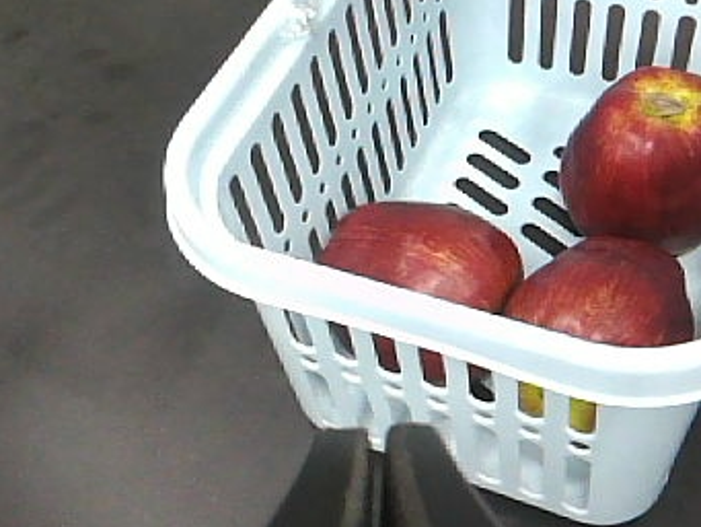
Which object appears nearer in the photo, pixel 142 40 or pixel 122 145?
pixel 122 145

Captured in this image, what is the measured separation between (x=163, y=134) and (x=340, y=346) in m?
0.24

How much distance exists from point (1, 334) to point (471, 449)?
0.24 metres

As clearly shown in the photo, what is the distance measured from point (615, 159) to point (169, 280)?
0.22 metres

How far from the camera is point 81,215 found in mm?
524

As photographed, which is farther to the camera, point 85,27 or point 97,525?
point 85,27

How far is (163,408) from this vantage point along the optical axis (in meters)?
0.45

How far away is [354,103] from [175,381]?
14.6cm

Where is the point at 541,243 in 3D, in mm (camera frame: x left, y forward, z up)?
(-89, 477, 9)

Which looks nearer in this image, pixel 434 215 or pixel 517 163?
pixel 434 215

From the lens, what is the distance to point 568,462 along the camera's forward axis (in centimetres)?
34.8

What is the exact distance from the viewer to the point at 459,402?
0.34 metres

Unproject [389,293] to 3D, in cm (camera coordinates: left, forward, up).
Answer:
(-1.1, 28.9, -0.9)

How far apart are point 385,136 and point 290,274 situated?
0.574 feet

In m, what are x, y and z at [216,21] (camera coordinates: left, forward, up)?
(0.080, 0.616, 0.145)

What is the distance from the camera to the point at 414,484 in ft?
0.33

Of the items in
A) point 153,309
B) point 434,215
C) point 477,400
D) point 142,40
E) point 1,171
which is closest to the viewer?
point 477,400

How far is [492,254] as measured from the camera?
0.39 m

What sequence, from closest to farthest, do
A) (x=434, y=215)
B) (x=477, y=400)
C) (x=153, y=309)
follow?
(x=477, y=400), (x=434, y=215), (x=153, y=309)

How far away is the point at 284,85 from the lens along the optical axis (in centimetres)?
36.7

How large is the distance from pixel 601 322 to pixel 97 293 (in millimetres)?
247

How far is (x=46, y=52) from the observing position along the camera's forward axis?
2.005ft

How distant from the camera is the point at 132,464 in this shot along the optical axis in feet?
1.42
